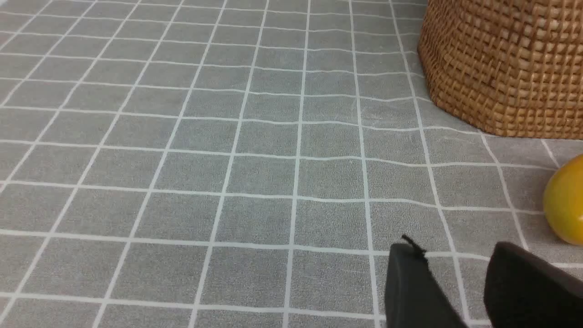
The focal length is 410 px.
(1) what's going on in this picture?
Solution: a dark gripper is over a grey surface with white grid lines, with a rounded yellow object and something brown and woven-looking partly in view on the right.
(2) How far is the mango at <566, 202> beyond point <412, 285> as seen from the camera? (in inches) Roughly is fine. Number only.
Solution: 6
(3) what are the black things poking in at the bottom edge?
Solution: they look like the gripper's fingers.
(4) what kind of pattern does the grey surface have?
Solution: it has a grid of white lines.
